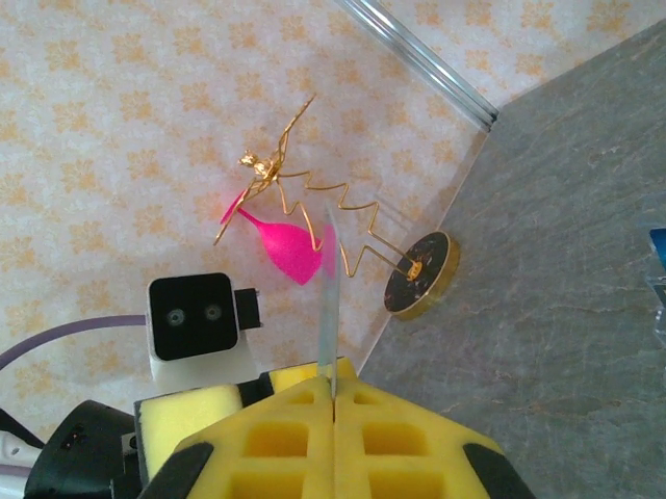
Which sits further from the lens, pixel (439, 235) or pixel (483, 294)?
pixel (439, 235)
Give me the depth of pixel (112, 100). Report lengths in centimeters. Digits only.
63.9
What is the depth value of pixel (226, 185) (centimeters)? Digits only.
68.8
What's the distance to pixel (176, 186) from the camera position (centimeters)? Digits only.
66.3
